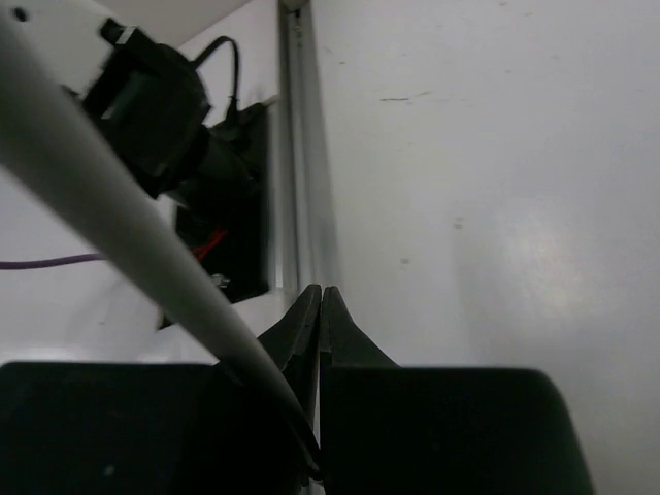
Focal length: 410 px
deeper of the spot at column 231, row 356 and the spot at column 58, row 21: the spot at column 58, row 21
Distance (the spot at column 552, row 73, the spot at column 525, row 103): 3cm
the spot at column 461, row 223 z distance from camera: 25cm
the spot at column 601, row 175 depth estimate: 22cm
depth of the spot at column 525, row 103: 26cm
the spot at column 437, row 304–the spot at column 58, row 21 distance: 25cm
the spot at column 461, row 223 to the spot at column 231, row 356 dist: 21cm
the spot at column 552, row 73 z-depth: 26cm
